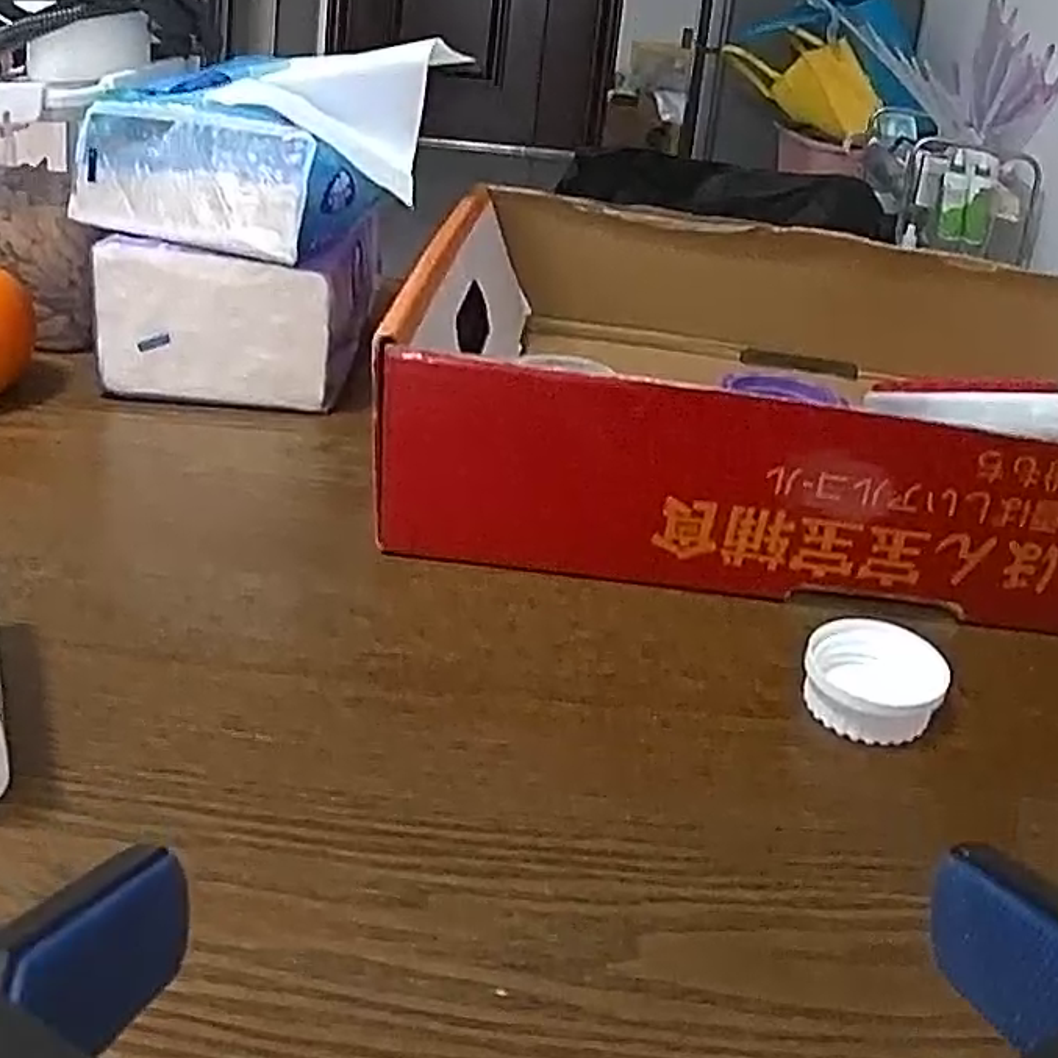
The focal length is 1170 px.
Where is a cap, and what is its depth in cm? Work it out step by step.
Location: (877, 680)
Opposite edges: (805, 660), (941, 705)
Size in pixels = sqrt((941 - 805)^2 + (705 - 660)^2) = 143 px
Actual size ≈ 4.0 cm
Distance = focal length * actual size / size in pixels = 1170 * 4.0 / 143 = 32.7 cm
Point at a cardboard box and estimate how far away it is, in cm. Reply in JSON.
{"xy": [650, 475], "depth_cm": 34.7}
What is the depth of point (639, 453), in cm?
34.2
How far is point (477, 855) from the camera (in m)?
0.263
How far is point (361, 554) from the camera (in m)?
0.368
